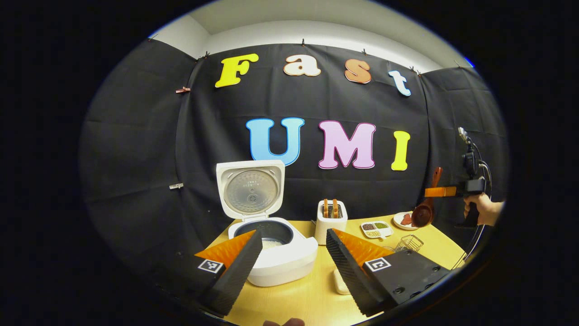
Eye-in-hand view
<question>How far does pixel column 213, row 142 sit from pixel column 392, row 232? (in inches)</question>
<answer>roughly 44.7 inches</answer>
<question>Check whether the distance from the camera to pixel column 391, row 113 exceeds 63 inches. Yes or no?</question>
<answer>no</answer>
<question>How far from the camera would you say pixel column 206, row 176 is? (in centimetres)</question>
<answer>roughly 80.7 centimetres</answer>
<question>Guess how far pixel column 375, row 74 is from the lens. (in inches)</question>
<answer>roughly 26.7 inches</answer>
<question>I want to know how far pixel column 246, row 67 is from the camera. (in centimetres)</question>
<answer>roughly 71.0 centimetres</answer>
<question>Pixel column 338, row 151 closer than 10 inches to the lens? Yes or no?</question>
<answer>no</answer>
